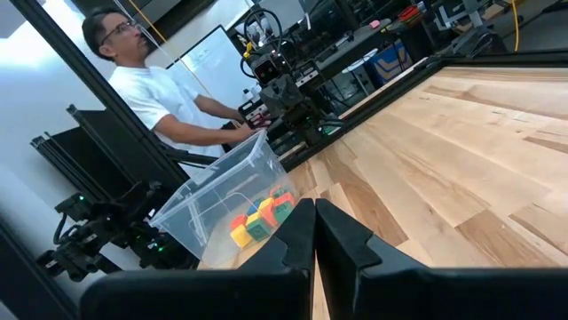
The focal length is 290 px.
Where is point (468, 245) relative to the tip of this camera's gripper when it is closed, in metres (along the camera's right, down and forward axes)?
(0.161, 0.064, 0.167)

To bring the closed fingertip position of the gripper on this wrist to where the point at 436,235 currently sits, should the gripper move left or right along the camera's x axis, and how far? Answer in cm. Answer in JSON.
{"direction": "right", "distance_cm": 14.7}

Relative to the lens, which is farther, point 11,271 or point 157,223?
point 11,271

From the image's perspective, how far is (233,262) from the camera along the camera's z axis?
543 millimetres

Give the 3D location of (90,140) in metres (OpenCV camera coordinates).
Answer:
(-1.784, -0.174, 2.550)

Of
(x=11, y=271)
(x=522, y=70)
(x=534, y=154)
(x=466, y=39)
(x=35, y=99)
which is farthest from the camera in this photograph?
(x=35, y=99)

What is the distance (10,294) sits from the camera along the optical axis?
1.875 meters

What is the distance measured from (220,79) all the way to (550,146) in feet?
10.952

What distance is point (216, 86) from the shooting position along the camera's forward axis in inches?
131.71

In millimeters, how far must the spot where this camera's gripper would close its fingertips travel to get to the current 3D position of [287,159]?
700

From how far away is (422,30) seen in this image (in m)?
2.933

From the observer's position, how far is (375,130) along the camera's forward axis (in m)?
0.652

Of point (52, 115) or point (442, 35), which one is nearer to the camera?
point (52, 115)

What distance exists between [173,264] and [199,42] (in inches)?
121.37

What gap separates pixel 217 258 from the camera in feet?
1.896

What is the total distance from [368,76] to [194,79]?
2.001 metres

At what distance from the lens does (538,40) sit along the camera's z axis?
7.720 feet

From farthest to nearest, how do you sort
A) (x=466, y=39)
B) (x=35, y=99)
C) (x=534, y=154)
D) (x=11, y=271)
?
1. (x=35, y=99)
2. (x=11, y=271)
3. (x=466, y=39)
4. (x=534, y=154)

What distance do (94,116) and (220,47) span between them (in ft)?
4.959

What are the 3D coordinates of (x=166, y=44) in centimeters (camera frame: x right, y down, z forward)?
(-151.6, -141.5, 351.6)

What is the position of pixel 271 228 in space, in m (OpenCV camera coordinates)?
(-0.036, 0.129, 0.546)

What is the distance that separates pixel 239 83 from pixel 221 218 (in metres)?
2.995

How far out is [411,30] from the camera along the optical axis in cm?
247.1

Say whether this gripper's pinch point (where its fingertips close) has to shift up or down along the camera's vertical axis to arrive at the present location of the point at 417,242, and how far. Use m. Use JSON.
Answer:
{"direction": "down", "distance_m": 0.072}

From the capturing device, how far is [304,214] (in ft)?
0.293

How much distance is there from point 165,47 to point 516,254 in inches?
156.81
